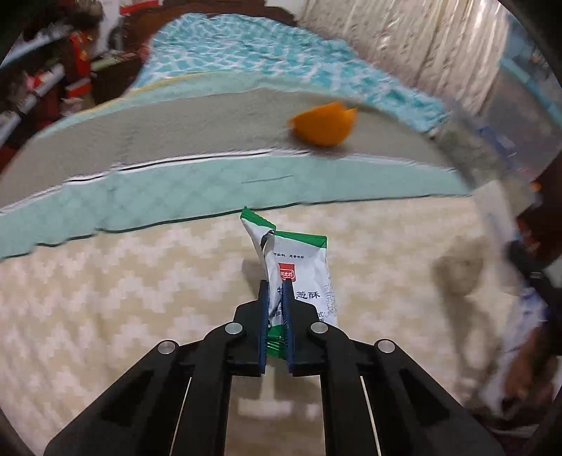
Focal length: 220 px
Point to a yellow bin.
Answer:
I don't see any yellow bin in this image.
The surface at (195,277) — depth? Reply in plain English.
Answer:
In this image, the depth of the surface at (195,277) is roughly 14.6 cm.
Depth of the surface at (295,317) from the viewer? Reply in plain English.
Answer:
The surface at (295,317) is at a depth of 8.5 cm.
